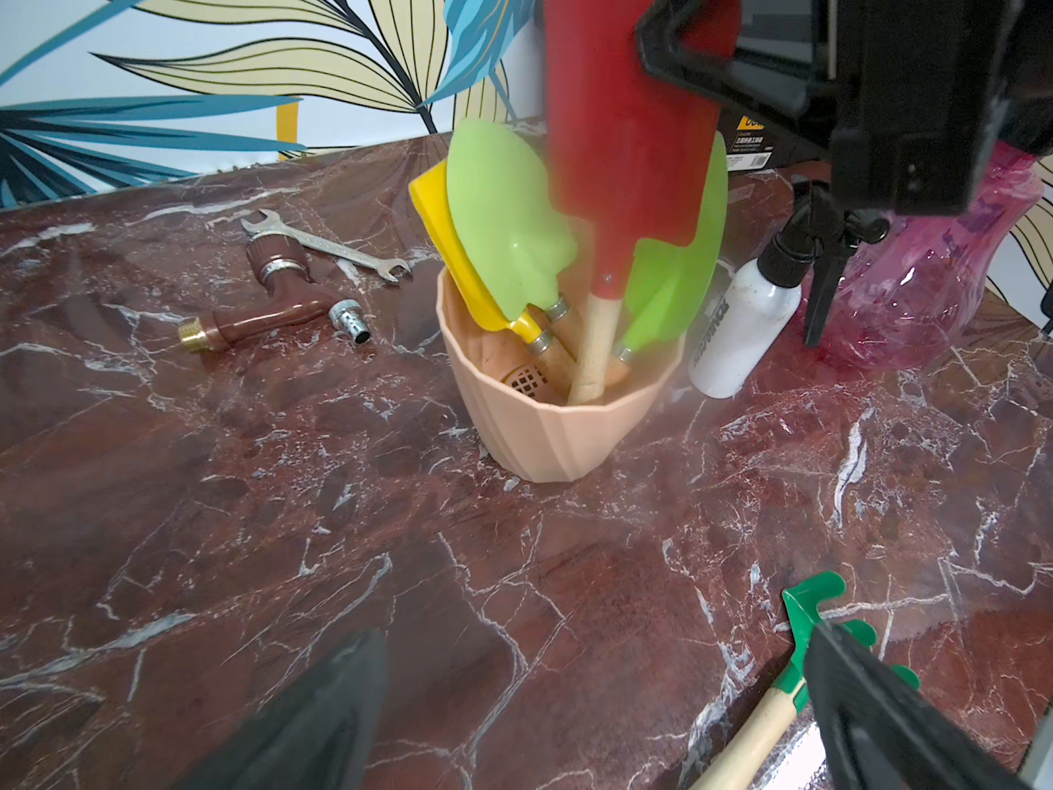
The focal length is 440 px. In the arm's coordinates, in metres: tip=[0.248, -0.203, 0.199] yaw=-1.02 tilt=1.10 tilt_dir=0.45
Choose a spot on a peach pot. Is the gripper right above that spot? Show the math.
Peach pot: at (557, 437)
Going straight down, the gripper lands at: (525, 697)
Offset right in the image ≈ 0.001 m
Offset up in the image ≈ 0.103 m
Image right, in the arm's axes = (cos(yaw), sin(yaw)) = (cos(-1.02), sin(-1.02)) = (0.523, -0.852)
Image up, in the arm's axes = (-sin(yaw), cos(yaw)) = (0.852, 0.523)
Move = offset right · image right + offset up · image up = 0.001 · (0.523, -0.852) + 0.103 · (0.852, 0.523) = (0.088, 0.053) m
New position = tip + move = (0.248, -0.203) + (0.088, 0.053) = (0.336, -0.150) m
Length of the move = √(0.088² + 0.053²) = 0.103 m
Lined up (within 0.02 m)? 0.103 ≥ 0.02, so no
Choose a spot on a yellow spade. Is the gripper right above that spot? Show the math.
Yellow spade: at (441, 226)
Going straight down, the gripper lands at: (525, 697)
Offset right in the image ≈ -0.069 m
Offset up in the image ≈ 0.181 m
Image right, in the arm's axes = (cos(yaw), sin(yaw)) = (cos(-1.02), sin(-1.02)) = (0.523, -0.852)
Image up, in the arm's axes = (-sin(yaw), cos(yaw)) = (0.852, 0.523)
Move = offset right · image right + offset up · image up = -0.069 · (0.523, -0.852) + 0.181 · (0.852, 0.523) = (0.118, 0.153) m
New position = tip + move = (0.248, -0.203) + (0.118, 0.153) = (0.366, -0.050) m
Length of the move = √(0.118² + 0.153²) = 0.193 m
Lined up (within 0.02 m)? 0.193 ≥ 0.02, so no
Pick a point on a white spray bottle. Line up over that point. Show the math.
White spray bottle: at (736, 328)
Going straight down, the gripper lands at: (525, 697)
Offset right in the image ≈ 0.131 m
Offset up in the image ≈ 0.211 m
Image right, in the arm's axes = (cos(yaw), sin(yaw)) = (cos(-1.02), sin(-1.02)) = (0.523, -0.852)
Image up, in the arm's axes = (-sin(yaw), cos(yaw)) = (0.852, 0.523)
Move = offset right · image right + offset up · image up = 0.131 · (0.523, -0.852) + 0.211 · (0.852, 0.523) = (0.248, -0.001) m
New position = tip + move = (0.248, -0.203) + (0.248, -0.001) = (0.496, -0.204) m
Length of the move = √(0.248² + (-0.001)²) = 0.248 m
Lined up to begin with (within 0.02 m)? 0.248 ≥ 0.02, so no
